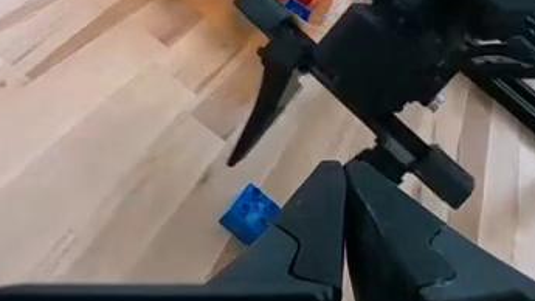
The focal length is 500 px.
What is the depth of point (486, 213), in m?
0.54
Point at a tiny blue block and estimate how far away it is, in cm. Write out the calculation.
Location: (247, 219)
Edge pixels: (234, 233), (266, 197)
Apparent span = √((266 − 234)² + (233 − 197)²) = 48 px
Actual span ≈ 3.4 cm
Distance from the camera = focal length × actual span / apparent span = 500 × 3.4 / 48 = 35.4 cm
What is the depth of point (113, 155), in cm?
34.9
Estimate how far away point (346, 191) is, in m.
0.09
